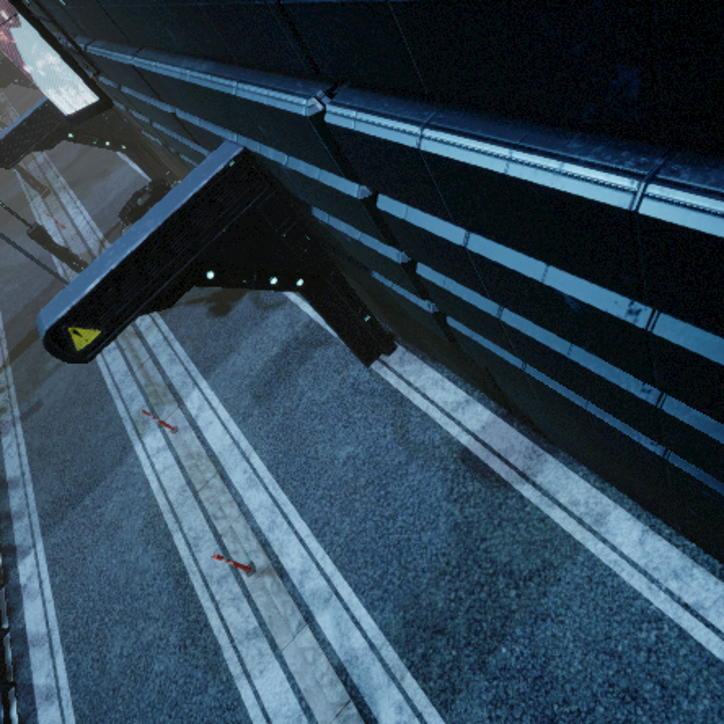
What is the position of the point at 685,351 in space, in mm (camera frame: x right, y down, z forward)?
(1759, -66, 2797)

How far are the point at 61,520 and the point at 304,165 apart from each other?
10806 millimetres

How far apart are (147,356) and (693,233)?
14179 millimetres

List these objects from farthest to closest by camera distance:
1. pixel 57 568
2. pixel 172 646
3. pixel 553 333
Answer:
pixel 57 568 → pixel 172 646 → pixel 553 333

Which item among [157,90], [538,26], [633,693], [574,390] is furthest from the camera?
[157,90]

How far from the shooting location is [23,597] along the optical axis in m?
11.6

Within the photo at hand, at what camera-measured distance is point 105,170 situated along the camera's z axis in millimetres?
24843

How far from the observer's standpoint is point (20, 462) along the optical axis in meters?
14.5

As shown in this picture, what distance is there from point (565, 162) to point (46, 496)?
1434 centimetres

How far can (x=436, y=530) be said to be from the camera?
26.4 feet

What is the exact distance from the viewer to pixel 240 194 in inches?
277

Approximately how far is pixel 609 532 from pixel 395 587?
311cm

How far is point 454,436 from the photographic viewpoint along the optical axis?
8727 mm

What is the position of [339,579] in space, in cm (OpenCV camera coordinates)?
(-33, 336, 838)

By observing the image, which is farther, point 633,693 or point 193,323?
point 193,323

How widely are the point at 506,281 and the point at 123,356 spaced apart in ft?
44.8

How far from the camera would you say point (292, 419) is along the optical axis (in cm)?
1062

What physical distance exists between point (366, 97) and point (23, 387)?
1698cm

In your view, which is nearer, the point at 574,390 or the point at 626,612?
the point at 574,390

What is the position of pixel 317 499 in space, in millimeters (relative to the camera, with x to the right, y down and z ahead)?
(-773, 2382, 9350)

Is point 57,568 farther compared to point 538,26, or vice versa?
point 57,568

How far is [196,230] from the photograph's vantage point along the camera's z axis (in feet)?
22.8

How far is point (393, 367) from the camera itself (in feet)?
33.1
